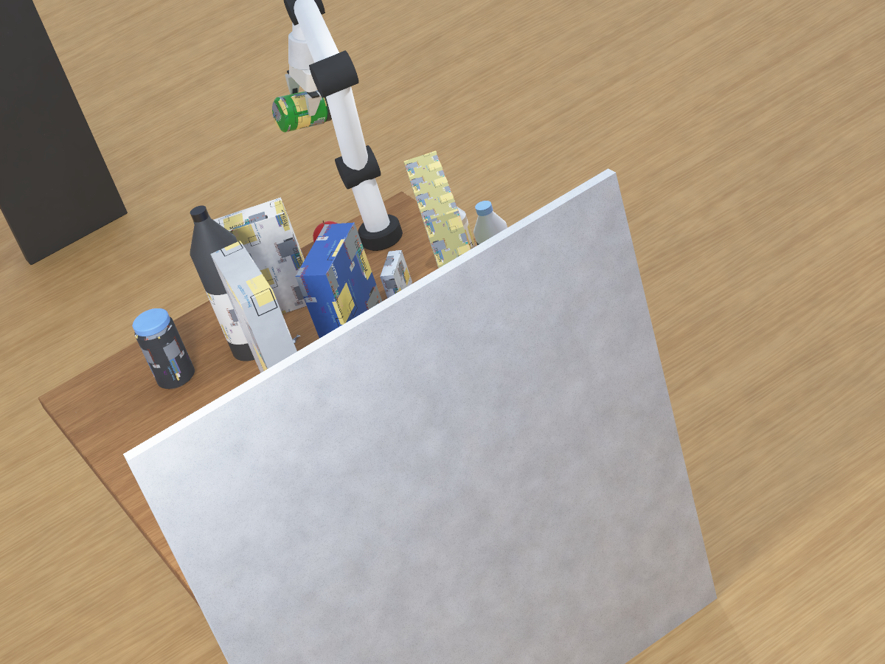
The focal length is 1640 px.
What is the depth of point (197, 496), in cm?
237.8
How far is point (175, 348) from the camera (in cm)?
300.1
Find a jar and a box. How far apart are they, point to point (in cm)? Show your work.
Jar: at (297, 112), depth: about 360.2 cm
Box: at (395, 274), depth: about 302.9 cm
Difference across the image: about 44.1 cm
Depth difference = 360.2 - 302.9 = 57.3 cm
Distance = sqrt(difference across the image^2 + depth difference^2) = sqrt(44.1^2 + 57.3^2) = 72.3 cm
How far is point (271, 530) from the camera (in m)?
2.48
